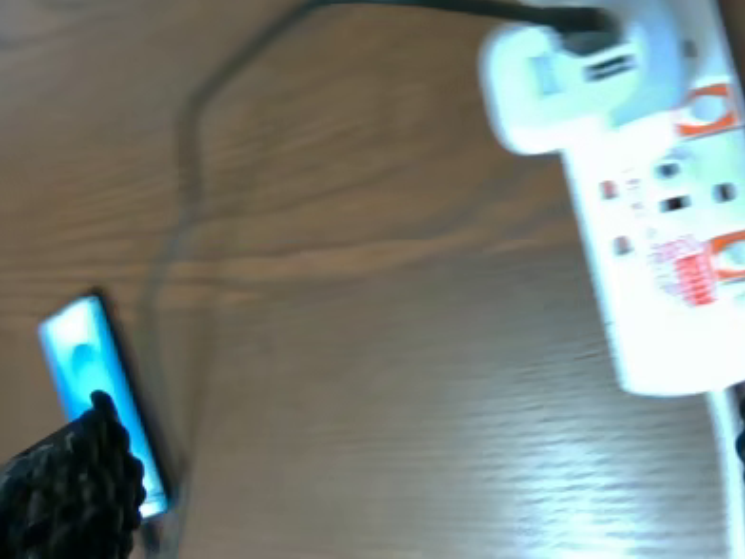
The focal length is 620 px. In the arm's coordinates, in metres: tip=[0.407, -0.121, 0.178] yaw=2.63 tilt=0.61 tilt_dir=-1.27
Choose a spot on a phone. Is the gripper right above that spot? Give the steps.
Phone: at (82, 346)
Where the gripper would land: (610, 295)
Offset right in the image ≈ -0.365 m
Offset up in the image ≈ -0.067 m
Image right, in the arm's axes = (cos(yaw), sin(yaw)) = (cos(2.63), sin(2.63)) = (-0.872, 0.490)
Image up, in the arm's axes = (-sin(yaw), cos(yaw)) = (-0.490, -0.872)
Move = offset right × image right + offset up × image up = -0.365 × (-0.872, 0.490) + (-0.067) × (-0.490, -0.872) = (0.351, -0.120) m
New position = tip + move = (0.407, -0.121) + (0.351, -0.120) = (0.758, -0.241) m
Length of the move = √(0.351² + (-0.120)²) = 0.371 m
Lined up (within 0.02 m)? 0.371 ≥ 0.02, so no
